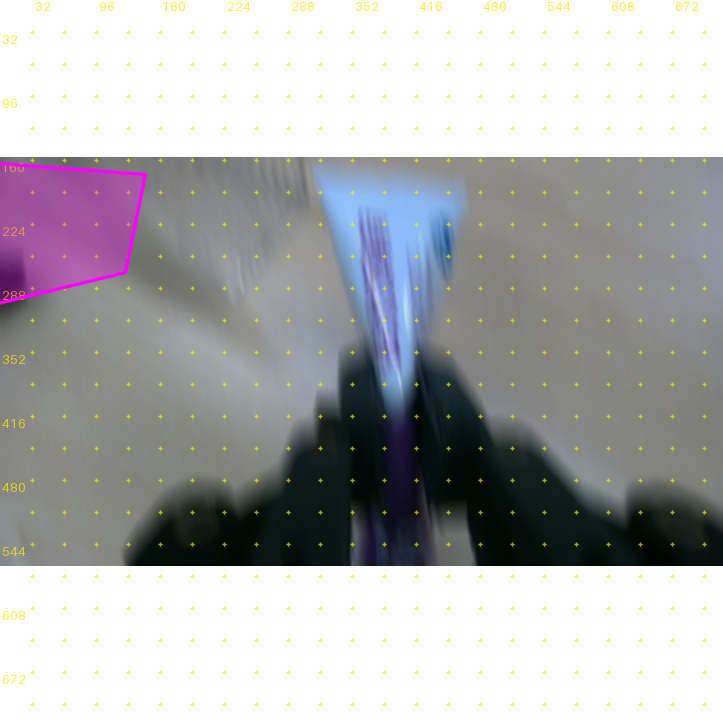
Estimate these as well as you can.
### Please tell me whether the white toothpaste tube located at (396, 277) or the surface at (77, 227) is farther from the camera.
the surface at (77, 227)

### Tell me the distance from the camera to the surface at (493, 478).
6.3 cm

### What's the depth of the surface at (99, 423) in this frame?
17.9 cm

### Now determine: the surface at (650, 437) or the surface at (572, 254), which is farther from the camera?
the surface at (572, 254)

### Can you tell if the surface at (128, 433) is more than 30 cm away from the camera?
no

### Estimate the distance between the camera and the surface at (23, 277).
19.4 cm

